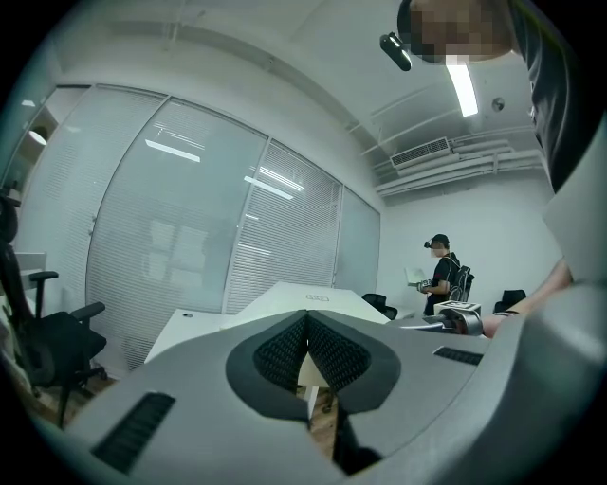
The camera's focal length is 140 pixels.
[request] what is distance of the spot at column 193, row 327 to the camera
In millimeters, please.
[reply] It's 574 mm away.
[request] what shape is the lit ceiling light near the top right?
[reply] long thin rectangle
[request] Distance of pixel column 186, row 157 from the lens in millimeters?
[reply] It's roughly 759 mm from the lens.
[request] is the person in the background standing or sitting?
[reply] standing
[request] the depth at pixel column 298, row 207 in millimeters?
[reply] About 1309 mm.
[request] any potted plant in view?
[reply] no, none visible
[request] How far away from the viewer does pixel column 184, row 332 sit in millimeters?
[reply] Around 499 mm.
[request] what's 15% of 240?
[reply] 15% of 240 is 36.
